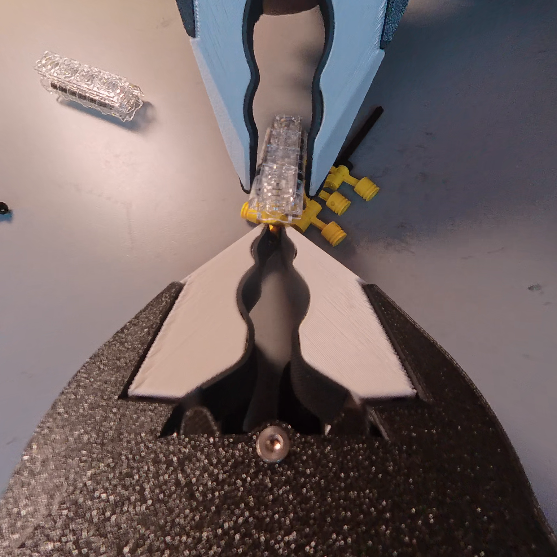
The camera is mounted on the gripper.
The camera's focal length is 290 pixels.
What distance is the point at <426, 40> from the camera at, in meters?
0.182 meters
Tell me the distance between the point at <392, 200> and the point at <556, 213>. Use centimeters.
8.2 centimeters
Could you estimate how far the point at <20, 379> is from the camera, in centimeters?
15.1 centimeters
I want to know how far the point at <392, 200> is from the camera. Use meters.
0.158 meters
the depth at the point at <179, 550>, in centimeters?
4.3 centimeters
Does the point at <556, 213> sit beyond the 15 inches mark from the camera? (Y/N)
N
